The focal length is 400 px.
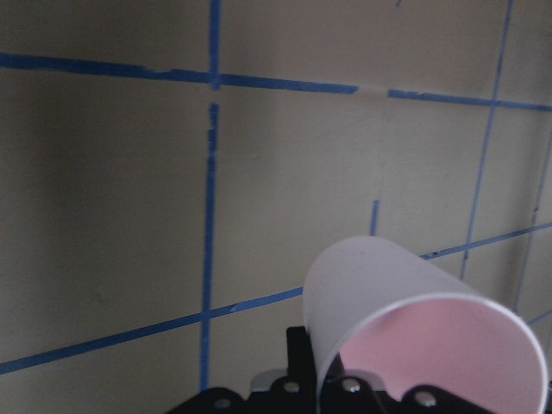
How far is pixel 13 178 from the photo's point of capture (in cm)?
30.0

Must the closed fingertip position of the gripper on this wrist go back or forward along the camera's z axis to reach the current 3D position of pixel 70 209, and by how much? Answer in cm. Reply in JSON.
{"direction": "forward", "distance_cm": 16.6}

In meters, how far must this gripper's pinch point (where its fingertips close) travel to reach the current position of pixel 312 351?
0.021

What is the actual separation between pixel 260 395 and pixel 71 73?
0.954 ft

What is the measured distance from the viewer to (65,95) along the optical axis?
0.307 m

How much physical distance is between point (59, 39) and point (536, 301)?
1.043 m

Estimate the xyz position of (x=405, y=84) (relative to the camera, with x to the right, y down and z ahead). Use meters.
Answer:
(0.165, -0.161, 0.517)

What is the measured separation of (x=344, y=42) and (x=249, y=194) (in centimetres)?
20.2

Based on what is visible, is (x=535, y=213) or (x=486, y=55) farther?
(x=535, y=213)

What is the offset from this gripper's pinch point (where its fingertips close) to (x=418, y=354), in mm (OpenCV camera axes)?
(47, 4, 9)

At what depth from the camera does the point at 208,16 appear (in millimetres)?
356

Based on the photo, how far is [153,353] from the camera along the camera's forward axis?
39.8 centimetres

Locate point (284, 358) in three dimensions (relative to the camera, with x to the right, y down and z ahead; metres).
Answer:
(0.007, 0.188, 0.501)

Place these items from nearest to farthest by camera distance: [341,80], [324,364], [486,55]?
[324,364] < [341,80] < [486,55]

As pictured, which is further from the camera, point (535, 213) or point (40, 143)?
point (535, 213)

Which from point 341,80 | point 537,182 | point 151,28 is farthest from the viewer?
point 537,182

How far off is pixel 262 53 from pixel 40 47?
19.2cm

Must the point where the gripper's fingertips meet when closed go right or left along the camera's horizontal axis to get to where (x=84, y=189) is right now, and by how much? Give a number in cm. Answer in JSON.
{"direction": "left", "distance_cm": 17.2}

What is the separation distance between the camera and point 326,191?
1.578 ft

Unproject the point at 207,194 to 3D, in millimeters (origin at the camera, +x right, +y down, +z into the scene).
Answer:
(-70, -14, 393)

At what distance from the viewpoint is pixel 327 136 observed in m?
0.463

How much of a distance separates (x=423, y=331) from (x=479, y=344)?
0.026 meters

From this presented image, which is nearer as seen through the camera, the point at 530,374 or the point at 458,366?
the point at 530,374

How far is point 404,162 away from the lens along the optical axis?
1.806ft

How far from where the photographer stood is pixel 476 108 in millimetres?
619

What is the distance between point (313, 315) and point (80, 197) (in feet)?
0.837

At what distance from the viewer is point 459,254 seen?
0.684m
